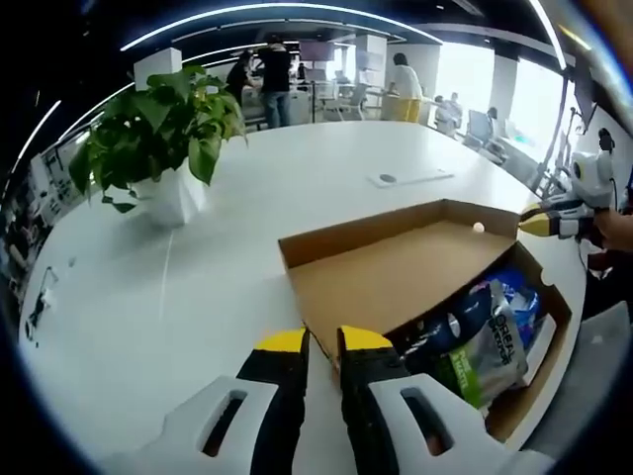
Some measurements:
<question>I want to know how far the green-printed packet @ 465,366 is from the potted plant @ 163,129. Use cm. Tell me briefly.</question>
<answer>About 46.6 centimetres.</answer>
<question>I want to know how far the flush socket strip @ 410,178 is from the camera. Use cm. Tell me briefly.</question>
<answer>About 49.1 centimetres from the camera.</answer>
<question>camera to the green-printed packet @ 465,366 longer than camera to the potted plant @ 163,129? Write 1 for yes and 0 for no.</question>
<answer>0</answer>
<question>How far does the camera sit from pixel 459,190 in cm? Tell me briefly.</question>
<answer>About 46.6 centimetres from the camera.</answer>
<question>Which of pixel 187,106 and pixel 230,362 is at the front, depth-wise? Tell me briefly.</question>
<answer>Pixel 230,362, I think.</answer>
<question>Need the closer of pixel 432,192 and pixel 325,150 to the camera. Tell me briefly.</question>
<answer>Pixel 432,192 is closest.</answer>
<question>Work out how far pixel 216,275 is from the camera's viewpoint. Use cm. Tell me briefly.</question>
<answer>It's 27.5 centimetres away.</answer>
